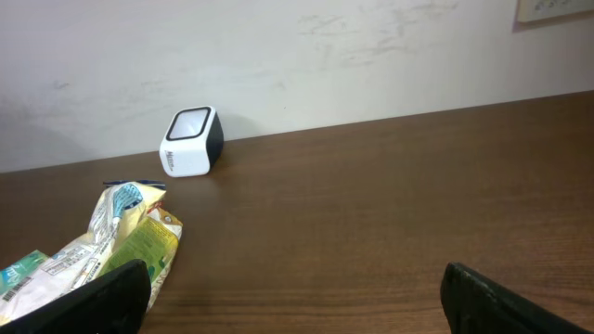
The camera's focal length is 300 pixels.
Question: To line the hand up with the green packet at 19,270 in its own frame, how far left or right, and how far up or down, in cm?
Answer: 30.5 centimetres to the left, 17.2 centimetres down

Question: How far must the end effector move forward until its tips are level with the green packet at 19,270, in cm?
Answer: About 17.9 centimetres

